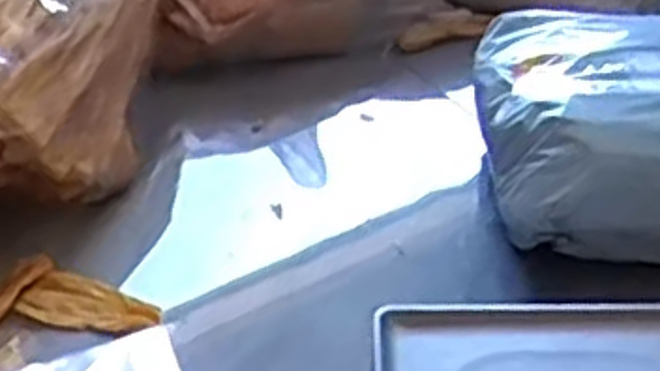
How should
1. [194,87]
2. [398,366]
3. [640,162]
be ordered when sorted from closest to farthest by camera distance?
1. [398,366]
2. [640,162]
3. [194,87]

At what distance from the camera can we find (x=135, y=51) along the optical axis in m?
1.36

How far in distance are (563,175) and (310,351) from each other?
12.23 inches

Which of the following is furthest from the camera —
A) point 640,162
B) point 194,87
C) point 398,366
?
point 194,87

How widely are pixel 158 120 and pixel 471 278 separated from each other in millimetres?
531

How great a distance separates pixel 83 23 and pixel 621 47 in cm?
58.9

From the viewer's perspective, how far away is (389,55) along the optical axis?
147.8 cm

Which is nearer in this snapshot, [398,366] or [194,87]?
[398,366]

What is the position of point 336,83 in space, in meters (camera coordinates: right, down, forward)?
(0.009, -0.135, 1.489)

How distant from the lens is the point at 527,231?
1144 millimetres

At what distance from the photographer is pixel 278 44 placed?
4.806 feet

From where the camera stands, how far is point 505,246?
122.8 cm

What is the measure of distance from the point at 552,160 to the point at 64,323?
52.1 centimetres

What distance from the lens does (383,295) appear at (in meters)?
1.17

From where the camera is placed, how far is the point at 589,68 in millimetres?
1199

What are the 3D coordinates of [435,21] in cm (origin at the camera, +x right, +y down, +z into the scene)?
(14.6, -22.5, 155.1)

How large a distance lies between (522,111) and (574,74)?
3.26 inches

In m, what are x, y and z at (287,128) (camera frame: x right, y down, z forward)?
(-0.057, -0.076, 1.502)

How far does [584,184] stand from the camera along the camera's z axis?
3.635 ft

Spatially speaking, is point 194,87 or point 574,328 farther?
point 194,87

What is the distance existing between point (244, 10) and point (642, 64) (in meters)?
0.53

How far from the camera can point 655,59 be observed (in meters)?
1.20
